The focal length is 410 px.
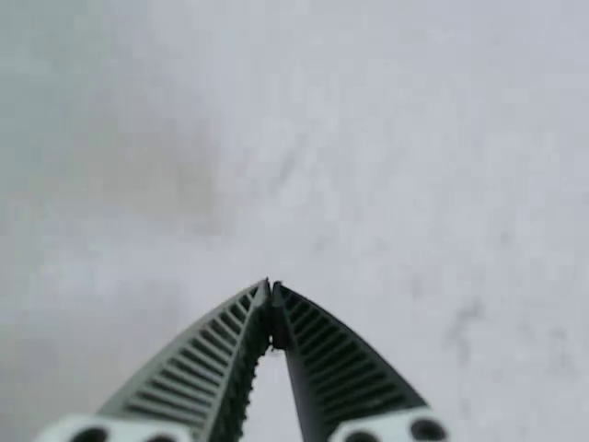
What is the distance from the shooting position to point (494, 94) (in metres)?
0.164

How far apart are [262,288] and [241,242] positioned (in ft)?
0.157

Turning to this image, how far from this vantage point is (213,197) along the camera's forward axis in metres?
0.164

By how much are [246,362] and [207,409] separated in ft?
0.064

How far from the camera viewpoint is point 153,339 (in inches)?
6.68

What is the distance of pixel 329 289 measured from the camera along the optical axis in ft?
0.557

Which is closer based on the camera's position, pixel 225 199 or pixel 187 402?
pixel 187 402

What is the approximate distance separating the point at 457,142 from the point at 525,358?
95mm

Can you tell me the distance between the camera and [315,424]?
0.081 metres

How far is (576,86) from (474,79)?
42mm

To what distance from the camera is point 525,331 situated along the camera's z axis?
0.572 feet

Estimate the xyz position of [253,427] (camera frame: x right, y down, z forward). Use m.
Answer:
(-0.018, 0.091, 0.184)

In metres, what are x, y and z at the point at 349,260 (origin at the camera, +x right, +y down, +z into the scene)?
(0.022, 0.015, 0.169)

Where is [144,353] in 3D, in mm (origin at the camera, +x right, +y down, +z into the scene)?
(-61, 53, 170)

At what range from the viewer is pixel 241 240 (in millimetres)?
167

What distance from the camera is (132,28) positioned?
159 millimetres

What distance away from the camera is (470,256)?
0.170 metres

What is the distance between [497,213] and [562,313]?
0.052 metres

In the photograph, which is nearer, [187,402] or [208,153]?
[187,402]

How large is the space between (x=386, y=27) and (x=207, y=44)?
68 millimetres
